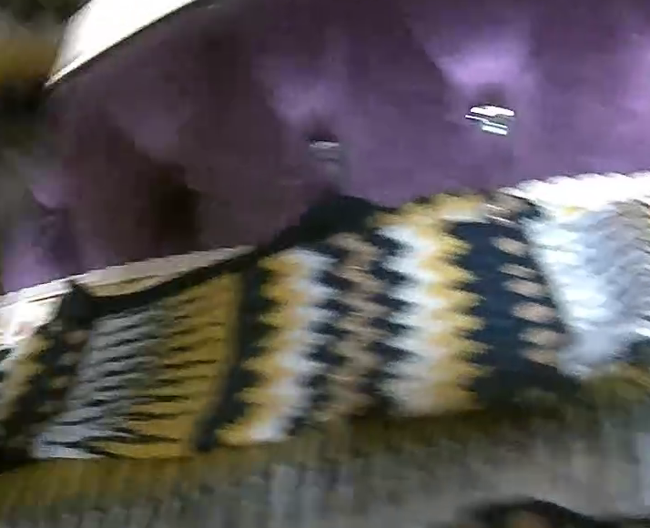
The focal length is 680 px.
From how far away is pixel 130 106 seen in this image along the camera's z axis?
393 millimetres

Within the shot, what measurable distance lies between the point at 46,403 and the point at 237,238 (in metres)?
0.151

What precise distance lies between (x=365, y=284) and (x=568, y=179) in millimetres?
129

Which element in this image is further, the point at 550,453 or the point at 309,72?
the point at 309,72

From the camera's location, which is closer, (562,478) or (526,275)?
(562,478)

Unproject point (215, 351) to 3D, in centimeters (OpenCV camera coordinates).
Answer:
(-4.9, 3.8, 29.8)

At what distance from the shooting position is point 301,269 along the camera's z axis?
1.044ft

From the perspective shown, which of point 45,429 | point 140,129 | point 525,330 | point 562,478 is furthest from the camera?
point 140,129

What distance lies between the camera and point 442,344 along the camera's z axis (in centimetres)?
25.1

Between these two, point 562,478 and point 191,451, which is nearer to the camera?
point 562,478

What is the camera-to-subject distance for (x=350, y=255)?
0.315m

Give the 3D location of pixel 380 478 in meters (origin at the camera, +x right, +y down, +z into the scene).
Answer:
(0.017, 0.066, 0.203)

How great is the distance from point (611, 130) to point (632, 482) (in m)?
0.219

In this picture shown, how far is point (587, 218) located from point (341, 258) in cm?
11.8

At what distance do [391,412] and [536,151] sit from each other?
0.186 meters

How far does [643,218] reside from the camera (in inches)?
11.65

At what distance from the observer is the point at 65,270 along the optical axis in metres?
0.452

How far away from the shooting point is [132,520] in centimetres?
22.5

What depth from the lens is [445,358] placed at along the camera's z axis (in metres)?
0.244

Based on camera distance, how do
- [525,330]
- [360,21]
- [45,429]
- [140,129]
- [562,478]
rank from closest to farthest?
[562,478]
[525,330]
[45,429]
[360,21]
[140,129]

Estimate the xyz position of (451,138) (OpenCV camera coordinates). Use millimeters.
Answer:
(66, -68, 354)

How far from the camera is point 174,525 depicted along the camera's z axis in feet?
0.708

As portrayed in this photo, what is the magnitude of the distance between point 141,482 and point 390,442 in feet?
0.322
